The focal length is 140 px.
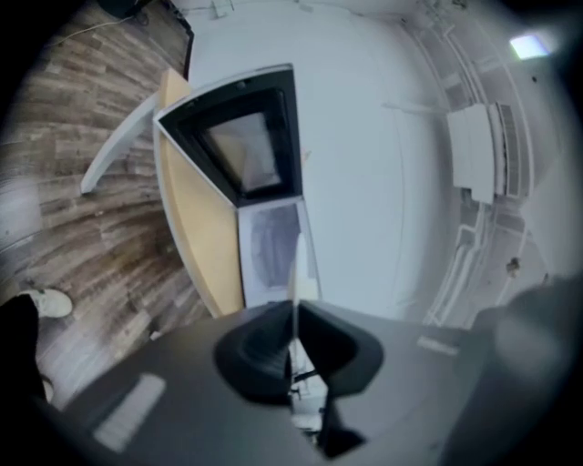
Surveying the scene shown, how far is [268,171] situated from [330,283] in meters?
1.427

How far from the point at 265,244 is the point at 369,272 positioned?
1489 mm

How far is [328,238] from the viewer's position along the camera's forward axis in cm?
129.6

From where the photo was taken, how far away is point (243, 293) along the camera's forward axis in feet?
1.352

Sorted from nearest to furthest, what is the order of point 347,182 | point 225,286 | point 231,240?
1. point 225,286
2. point 231,240
3. point 347,182

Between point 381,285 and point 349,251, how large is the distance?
0.776 metres

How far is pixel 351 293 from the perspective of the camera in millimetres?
1544

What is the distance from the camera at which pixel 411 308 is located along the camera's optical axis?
5.908ft

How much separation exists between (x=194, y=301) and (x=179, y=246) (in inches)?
41.14

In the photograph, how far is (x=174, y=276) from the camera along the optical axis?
0.791m

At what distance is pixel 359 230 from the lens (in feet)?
4.242

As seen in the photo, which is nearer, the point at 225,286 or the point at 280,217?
the point at 225,286

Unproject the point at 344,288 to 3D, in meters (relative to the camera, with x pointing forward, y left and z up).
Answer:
(1.507, -0.613, -0.655)

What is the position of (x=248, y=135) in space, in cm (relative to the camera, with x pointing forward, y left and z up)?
(22.5, 8.6, 18.8)

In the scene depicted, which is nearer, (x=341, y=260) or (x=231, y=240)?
(x=231, y=240)

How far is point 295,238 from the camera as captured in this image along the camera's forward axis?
43.2 cm

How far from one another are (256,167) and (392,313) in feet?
8.880

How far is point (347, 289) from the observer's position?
4.986ft

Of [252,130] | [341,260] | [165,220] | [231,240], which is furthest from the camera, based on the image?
[341,260]

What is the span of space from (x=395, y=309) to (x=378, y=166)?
218.4 cm

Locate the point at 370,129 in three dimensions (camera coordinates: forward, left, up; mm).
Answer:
(999, -718, 962)

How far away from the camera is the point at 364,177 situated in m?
1.138

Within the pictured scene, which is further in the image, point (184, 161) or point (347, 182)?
point (347, 182)
